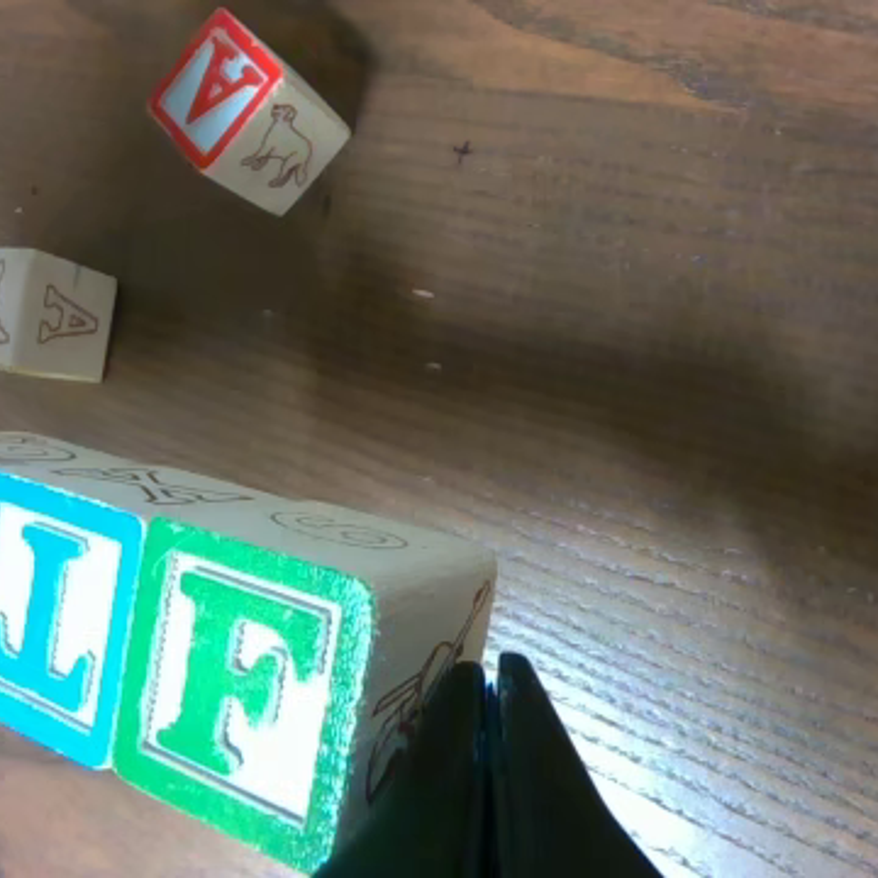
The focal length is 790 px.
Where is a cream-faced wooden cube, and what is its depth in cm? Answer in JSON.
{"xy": [247, 120], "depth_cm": 17.4}
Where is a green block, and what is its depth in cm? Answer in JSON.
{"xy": [254, 623], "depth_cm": 7.8}
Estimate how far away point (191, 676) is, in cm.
8.0
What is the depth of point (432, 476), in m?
0.181
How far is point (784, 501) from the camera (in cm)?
15.2
